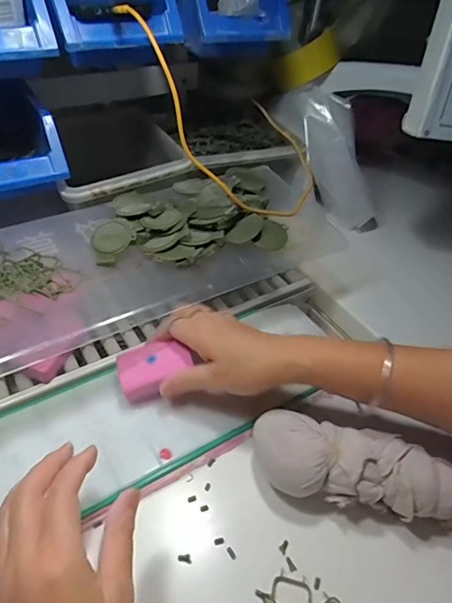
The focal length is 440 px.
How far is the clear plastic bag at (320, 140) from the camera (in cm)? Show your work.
Edge pixels: (319, 34), (365, 231)
Actual size ~ 30.7 cm
Size in pixels = sqrt((365 - 319)**2 + (231 - 34)**2) = 202 px
Depth = focal length * actual size / size in pixels = 440 * 30.7 / 202 = 66.9 cm
